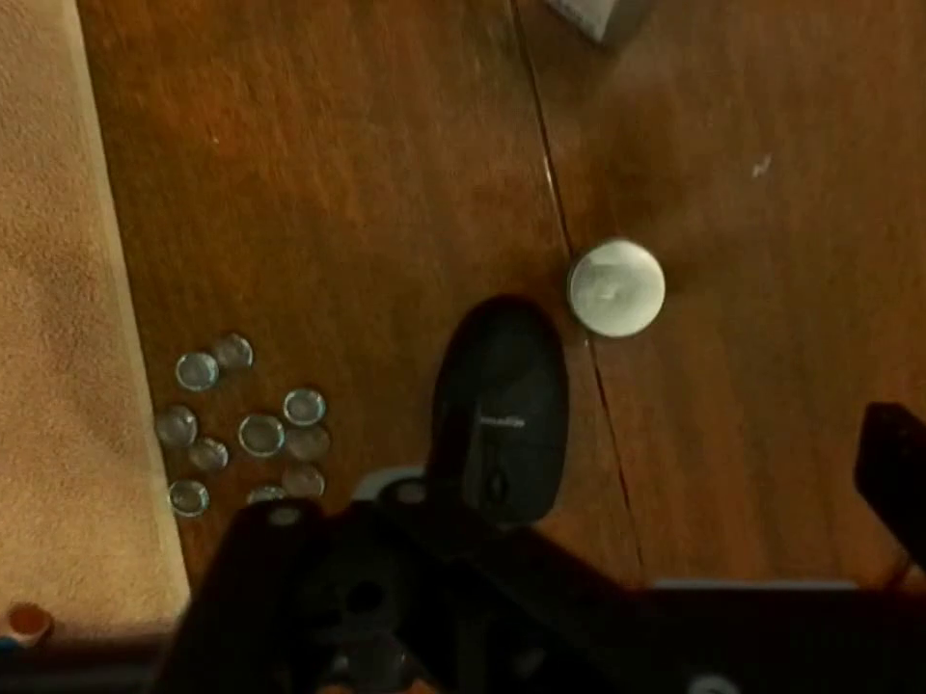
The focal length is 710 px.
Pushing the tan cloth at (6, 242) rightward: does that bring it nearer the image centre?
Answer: Yes
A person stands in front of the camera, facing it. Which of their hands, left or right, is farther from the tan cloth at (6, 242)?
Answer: Left
